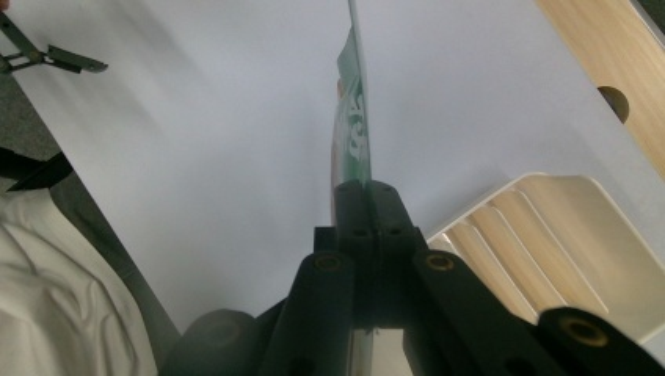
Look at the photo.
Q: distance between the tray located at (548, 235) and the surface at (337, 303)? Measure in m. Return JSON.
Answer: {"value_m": 0.302}
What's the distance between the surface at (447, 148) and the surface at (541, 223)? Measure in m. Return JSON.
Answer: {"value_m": 0.109}
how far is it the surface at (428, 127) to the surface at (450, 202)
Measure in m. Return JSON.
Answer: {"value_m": 0.080}
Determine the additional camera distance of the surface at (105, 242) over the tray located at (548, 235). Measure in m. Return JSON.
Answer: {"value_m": 0.165}
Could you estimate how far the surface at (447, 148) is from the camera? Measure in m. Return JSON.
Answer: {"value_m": 0.345}
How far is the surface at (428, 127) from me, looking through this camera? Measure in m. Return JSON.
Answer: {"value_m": 0.346}
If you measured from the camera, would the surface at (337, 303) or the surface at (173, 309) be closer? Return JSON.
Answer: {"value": "surface at (337, 303)"}
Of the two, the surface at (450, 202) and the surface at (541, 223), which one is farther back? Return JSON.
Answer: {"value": "surface at (450, 202)"}
